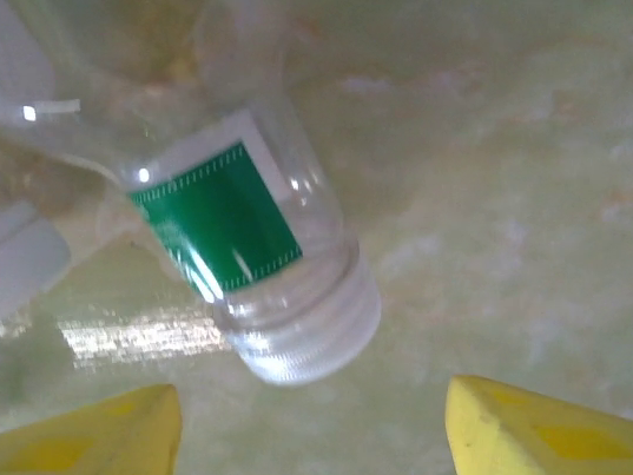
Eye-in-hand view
Query: From the camera's point of view, is the surface at (126, 396) more than 50mm away? Reply YES or NO.
Result: YES
Query: Which lies at a shorter distance from the camera: the green-label bottle near (258, 228) or the surface at (447, 287)? Tell me briefly.
Result: That's the green-label bottle near (258, 228).
Query: Depth of the surface at (501, 37) from the viewer? Tell me briefly.
Result: 128mm from the camera.
Query: Estimate the distance that separates the surface at (533, 187) and the green-label bottle near (258, 228). Tell me briefly.
Result: Straight line: 98mm.
